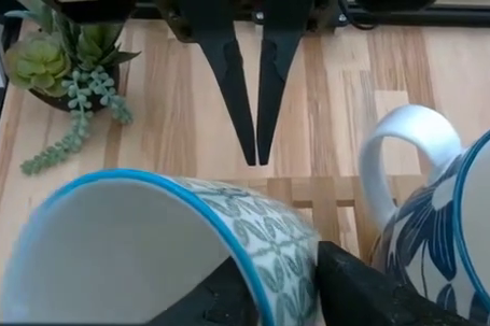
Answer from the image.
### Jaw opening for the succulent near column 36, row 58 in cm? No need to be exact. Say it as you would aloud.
Six centimetres

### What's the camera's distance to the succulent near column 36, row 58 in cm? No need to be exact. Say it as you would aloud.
Thirty-four centimetres

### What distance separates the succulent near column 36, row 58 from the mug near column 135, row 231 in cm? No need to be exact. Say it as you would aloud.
Thirty-two centimetres

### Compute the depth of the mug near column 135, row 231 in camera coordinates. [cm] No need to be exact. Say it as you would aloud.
Twelve centimetres

